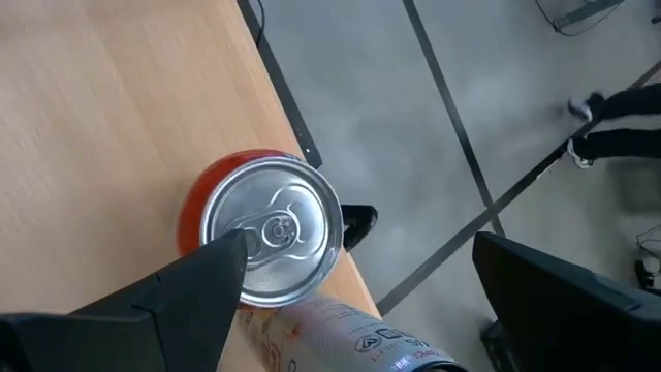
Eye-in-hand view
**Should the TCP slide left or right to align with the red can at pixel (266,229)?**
Left.

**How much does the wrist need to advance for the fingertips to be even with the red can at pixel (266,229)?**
0.4 in.

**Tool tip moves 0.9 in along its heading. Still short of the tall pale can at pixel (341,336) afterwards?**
No.

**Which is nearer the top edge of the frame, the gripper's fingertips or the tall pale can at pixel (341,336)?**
The gripper's fingertips.

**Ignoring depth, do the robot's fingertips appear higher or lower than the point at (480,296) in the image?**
Higher.

